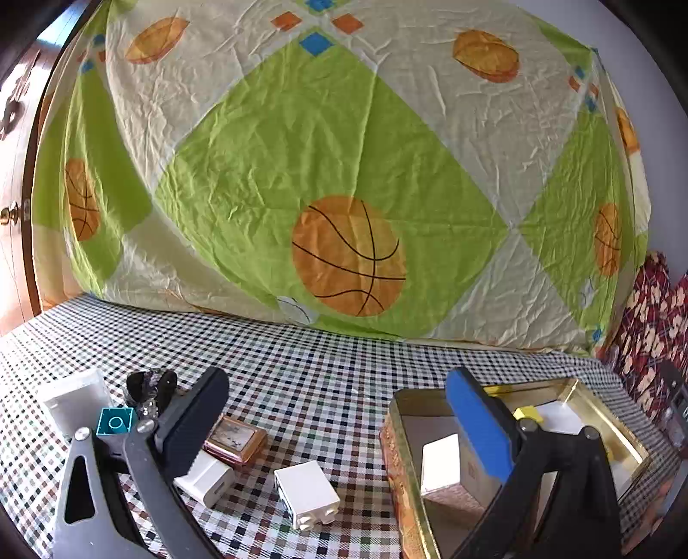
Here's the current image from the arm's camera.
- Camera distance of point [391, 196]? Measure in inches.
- Estimated at 12 inches.
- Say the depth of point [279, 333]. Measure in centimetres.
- Maybe 39 centimetres.
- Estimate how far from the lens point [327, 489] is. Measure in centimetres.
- Close to 14 centimetres.
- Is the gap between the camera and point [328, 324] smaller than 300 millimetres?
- no
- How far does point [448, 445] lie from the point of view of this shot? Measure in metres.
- 0.13 metres or so.
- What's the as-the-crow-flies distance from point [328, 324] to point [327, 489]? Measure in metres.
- Approximately 0.27 metres.
